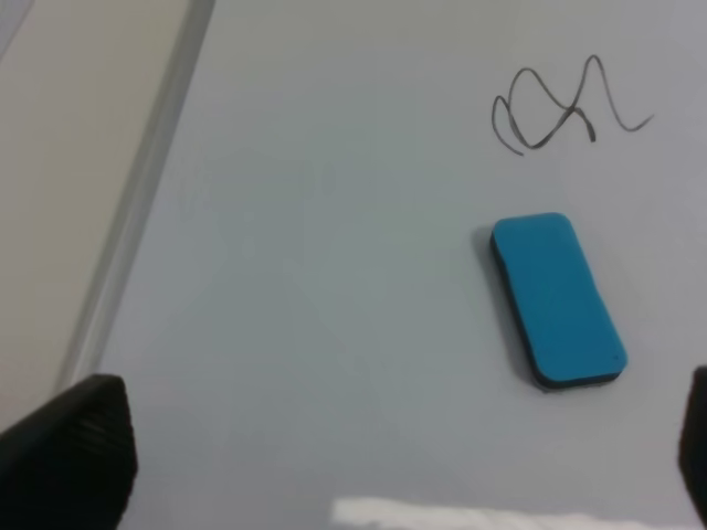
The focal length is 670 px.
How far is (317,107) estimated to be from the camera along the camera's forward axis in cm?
42.3

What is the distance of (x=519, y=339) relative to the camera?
34.3 cm

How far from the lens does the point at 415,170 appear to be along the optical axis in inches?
15.69

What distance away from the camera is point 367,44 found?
1.484 feet

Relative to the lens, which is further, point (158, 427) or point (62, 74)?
point (62, 74)

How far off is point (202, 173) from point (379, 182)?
0.343 feet

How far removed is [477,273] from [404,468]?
0.113 meters

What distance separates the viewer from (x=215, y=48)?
1.477ft

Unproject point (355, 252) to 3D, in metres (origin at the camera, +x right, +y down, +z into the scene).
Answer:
(-0.003, -0.009, 0.371)

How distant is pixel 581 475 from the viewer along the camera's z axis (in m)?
0.310

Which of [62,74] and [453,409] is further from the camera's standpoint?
[62,74]

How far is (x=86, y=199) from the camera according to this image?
38.9 centimetres

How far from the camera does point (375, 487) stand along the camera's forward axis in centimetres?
30.7

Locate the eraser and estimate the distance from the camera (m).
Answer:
(558,299), 0.342 m

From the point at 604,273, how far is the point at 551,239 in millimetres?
35

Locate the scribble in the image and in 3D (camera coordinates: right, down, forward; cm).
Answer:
[563,107], at (12.8, -10.2, 42.4)

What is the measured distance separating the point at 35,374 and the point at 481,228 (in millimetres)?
245

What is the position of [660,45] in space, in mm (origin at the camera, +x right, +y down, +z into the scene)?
(202, -150, 454)
